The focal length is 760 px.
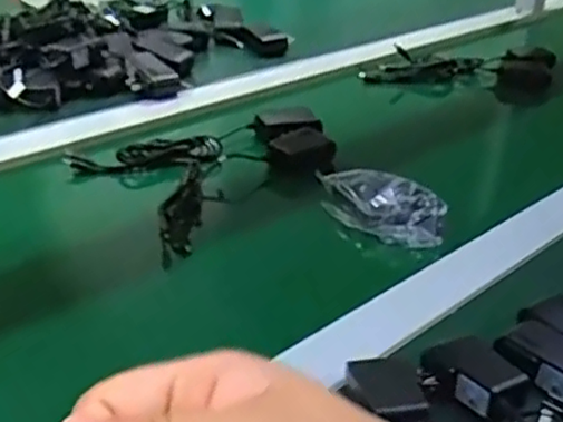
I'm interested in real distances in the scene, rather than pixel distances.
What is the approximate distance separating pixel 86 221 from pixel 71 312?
112 mm

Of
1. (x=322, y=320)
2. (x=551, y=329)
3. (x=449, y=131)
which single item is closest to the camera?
(x=551, y=329)

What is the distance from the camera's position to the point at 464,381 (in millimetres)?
501

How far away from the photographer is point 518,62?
3.842 ft

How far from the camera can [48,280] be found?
0.851 m

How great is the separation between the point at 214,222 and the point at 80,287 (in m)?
0.166

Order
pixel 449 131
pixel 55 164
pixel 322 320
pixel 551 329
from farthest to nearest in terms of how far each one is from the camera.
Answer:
pixel 449 131
pixel 322 320
pixel 55 164
pixel 551 329

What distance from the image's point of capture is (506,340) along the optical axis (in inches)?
21.22

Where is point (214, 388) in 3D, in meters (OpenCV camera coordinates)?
(-0.018, 0.049, 0.208)

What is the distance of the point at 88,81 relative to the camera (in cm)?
97.9

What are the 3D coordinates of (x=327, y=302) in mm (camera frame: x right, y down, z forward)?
(56, 112, 928)

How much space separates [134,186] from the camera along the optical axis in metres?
0.843

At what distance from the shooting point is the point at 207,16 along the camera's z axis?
4.080ft

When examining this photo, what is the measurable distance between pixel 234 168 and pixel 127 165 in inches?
4.50

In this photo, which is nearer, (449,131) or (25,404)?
(25,404)

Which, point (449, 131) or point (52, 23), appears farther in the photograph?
point (449, 131)

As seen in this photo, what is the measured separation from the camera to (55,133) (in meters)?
0.885

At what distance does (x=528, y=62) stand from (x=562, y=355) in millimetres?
730

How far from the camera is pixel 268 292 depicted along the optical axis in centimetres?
92.4

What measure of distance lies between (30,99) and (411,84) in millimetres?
549

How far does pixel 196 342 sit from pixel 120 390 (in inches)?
29.07

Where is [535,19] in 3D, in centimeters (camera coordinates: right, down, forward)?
(49.4, -37.1, 148.9)
